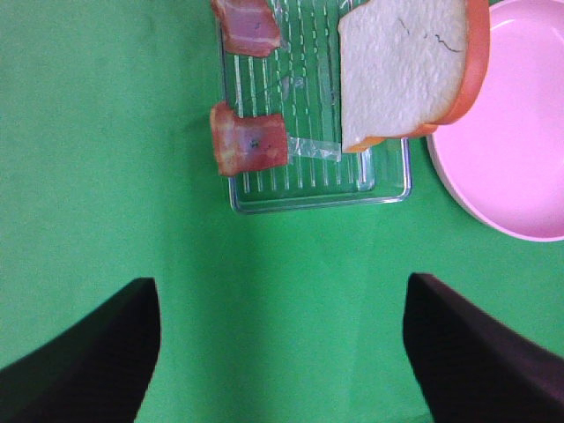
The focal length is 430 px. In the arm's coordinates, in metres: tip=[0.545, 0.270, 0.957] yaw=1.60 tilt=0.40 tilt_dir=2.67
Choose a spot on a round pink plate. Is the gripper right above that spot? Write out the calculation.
Round pink plate: pixel (498, 159)
Spot straight below the gripper: (217, 227)
Gap right in the picture ≈ 0.246 m
Gap up in the picture ≈ 0.060 m
Picture right, in the arm's axes = (cos(yaw), sin(yaw)) = (cos(1.60), sin(1.60)) = (-0.029, 1.000)
Picture up, in the arm's axes = (-sin(yaw), cos(yaw)) = (-1.000, -0.029)
Move = gap right * picture right + gap up * picture up = 0.246 * (-0.029, 1.000) + 0.060 * (-1.000, -0.029) = (-0.067, 0.244) m
New position = tip + move = (0.545, 0.270) + (-0.067, 0.244) = (0.478, 0.514) m
Length of the move = sqrt((-0.067)^2 + 0.244^2) = 0.253 m
Lined up (within 0.02 m)? 0.253 >= 0.02, so no
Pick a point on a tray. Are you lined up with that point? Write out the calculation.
Tray: pixel (294, 83)
Spot straight below the gripper: (217, 227)
Gap right in the picture ≈ 0.061 m
Gap up in the picture ≈ 0.117 m
Picture right, in the arm's axes = (cos(yaw), sin(yaw)) = (cos(1.60), sin(1.60)) = (-0.029, 1.000)
Picture up, in the arm's axes = (-sin(yaw), cos(yaw)) = (-1.000, -0.029)
Move = gap right * picture right + gap up * picture up = 0.061 * (-0.029, 1.000) + 0.117 * (-1.000, -0.029) = (-0.119, 0.058) m
New position = tip + move = (0.545, 0.270) + (-0.119, 0.058) = (0.426, 0.328) m
Length of the move = sqrt((-0.119)^2 + 0.058^2) = 0.132 m
Lined up (within 0.02 m)? 0.132 >= 0.02, so no
